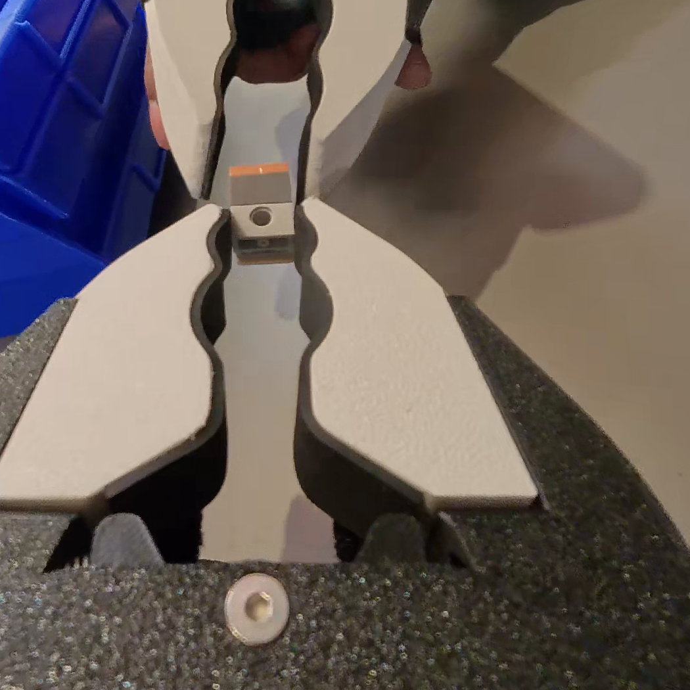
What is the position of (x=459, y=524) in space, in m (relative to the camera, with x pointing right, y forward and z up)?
(0.012, 0.068, -0.019)

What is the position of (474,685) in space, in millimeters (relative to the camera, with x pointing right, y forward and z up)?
(10, 53, -28)

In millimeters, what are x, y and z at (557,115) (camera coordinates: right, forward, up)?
(93, 240, 105)

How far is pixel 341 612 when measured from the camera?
0.182 ft

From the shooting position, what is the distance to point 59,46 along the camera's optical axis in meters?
0.191

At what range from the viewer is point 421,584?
0.058 meters

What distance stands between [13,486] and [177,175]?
27.1cm

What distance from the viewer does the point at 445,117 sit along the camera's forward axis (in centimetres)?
25.8

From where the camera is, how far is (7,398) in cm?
7.2

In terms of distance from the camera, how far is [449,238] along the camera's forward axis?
22.8cm

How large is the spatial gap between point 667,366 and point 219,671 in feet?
0.580

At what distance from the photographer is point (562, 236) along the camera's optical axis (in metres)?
0.215

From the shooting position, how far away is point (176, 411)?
0.074 meters

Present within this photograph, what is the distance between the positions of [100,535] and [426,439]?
4.1 cm

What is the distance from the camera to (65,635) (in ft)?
0.165
